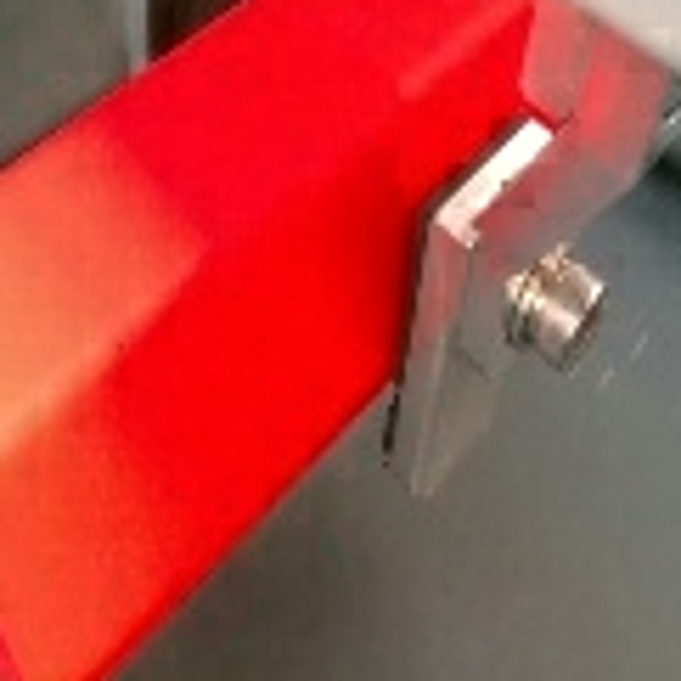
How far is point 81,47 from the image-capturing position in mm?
232

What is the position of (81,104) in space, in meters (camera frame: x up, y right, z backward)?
(0.046, -0.068, -0.232)

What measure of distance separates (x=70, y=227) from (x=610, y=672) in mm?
124

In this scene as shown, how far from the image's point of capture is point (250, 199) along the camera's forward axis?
114 millimetres

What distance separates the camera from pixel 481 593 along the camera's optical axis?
180mm

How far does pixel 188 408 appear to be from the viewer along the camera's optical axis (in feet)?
0.353

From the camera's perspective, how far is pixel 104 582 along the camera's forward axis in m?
0.104

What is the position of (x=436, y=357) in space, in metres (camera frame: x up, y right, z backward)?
(-0.002, 0.013, -0.124)

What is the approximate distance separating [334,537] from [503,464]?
41 mm

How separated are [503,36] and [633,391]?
93mm

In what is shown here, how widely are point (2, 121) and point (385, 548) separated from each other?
0.125 m

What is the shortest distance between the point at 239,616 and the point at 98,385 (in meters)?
0.083

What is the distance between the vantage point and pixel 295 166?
0.390 ft

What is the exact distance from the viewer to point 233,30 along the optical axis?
13.3 cm

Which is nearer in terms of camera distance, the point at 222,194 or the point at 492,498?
the point at 222,194

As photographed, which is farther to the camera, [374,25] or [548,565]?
[548,565]

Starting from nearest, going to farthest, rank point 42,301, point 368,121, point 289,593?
1. point 42,301
2. point 368,121
3. point 289,593

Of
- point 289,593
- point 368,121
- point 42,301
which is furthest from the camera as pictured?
point 289,593

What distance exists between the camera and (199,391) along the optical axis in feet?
0.357

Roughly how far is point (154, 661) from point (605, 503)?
99 mm

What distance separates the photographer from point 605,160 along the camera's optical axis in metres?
0.109

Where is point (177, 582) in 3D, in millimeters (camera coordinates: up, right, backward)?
(-24, -21, -113)

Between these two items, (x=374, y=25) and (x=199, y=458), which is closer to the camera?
(x=199, y=458)
